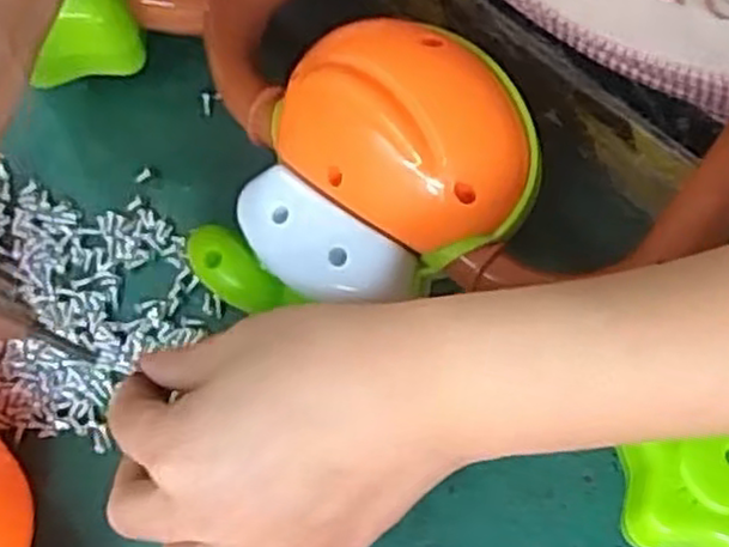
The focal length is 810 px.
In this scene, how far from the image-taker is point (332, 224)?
285 mm

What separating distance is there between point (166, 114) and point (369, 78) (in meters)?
0.132

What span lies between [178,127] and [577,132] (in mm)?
168

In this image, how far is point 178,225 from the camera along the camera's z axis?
363 mm

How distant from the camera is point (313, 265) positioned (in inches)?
11.27

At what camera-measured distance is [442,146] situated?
269 millimetres

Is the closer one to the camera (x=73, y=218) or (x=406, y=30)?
(x=406, y=30)

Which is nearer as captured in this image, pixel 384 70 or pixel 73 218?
pixel 384 70

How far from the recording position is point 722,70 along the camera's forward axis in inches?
10.34

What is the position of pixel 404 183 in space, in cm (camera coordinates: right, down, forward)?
(1.5, -2.8, 27.5)

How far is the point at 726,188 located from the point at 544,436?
130mm

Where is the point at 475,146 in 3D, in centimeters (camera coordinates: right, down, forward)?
(3.8, -4.0, 27.1)

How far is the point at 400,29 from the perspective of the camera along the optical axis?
10.98 inches

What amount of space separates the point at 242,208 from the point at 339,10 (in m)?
0.122

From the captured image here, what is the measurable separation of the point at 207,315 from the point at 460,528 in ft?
0.435

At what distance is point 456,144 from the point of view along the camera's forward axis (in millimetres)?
270

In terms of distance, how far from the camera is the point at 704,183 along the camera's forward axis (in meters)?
0.286

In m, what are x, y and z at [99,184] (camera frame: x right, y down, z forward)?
(-0.104, -0.033, 0.374)

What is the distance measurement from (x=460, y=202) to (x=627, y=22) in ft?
0.260

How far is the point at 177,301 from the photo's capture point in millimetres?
351
